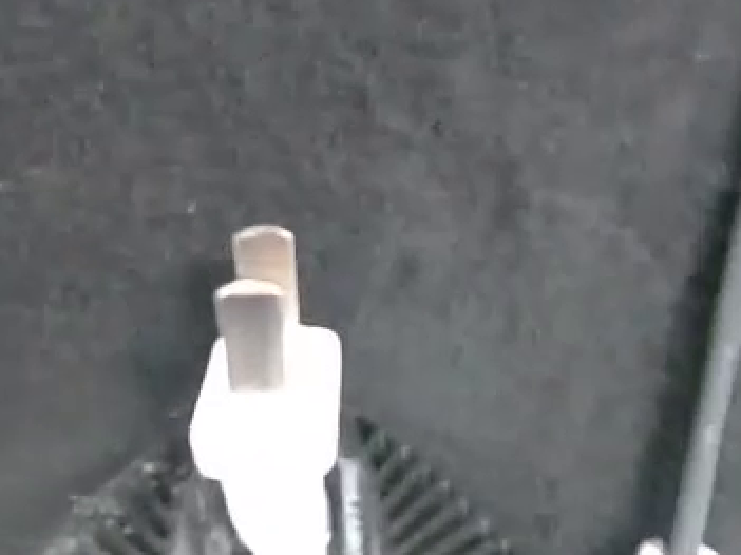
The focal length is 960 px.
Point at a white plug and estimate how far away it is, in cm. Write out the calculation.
Position in the image: (267, 412)
Opposite edges: (190, 440), (338, 443)
Span in the image = √((338 - 190)² + (443 - 440)²) = 148 px
True span ≈ 1.8 cm
Depth = focal length × true span / span in the image = 960 × 1.8 / 148 = 11.7 cm
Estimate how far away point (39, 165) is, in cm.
11.4
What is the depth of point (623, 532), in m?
0.140
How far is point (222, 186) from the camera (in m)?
0.117
